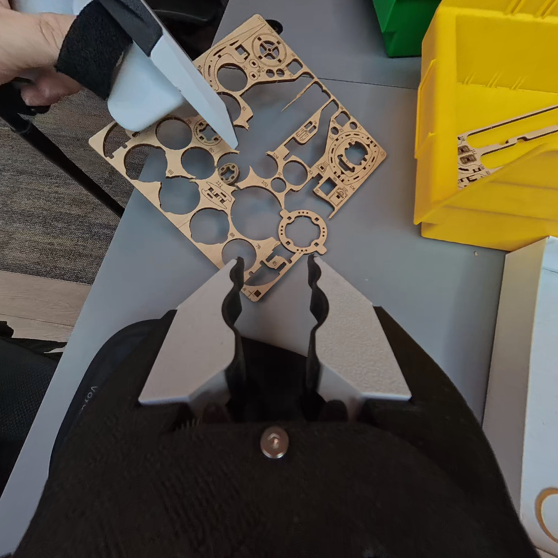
How much further away from here is the surface at (30, 9) than the surface at (399, 424) (mm)? Reply in plain English. Answer: The surface at (30, 9) sits 73mm further back.
I want to know how far the surface at (30, 9) is from the surface at (287, 213). Answer in mm. Reply in plain English. Answer: Looks like 187mm.
Identify the one closer to the camera: the surface at (7, 146) or the surface at (42, 265). Reply in plain English. Answer: The surface at (42, 265) is closer to the camera.
Estimate the camera's range to the surface at (287, 213). Answer in mm. Reply in plain English. Answer: I'd estimate 201mm.
Could you check if the surface at (196, 134) is closer to the camera than 430mm? True or false? Answer: true
Estimate the camera's range to the surface at (156, 28). Answer in mm. Reply in plain English. Answer: Roughly 119mm.
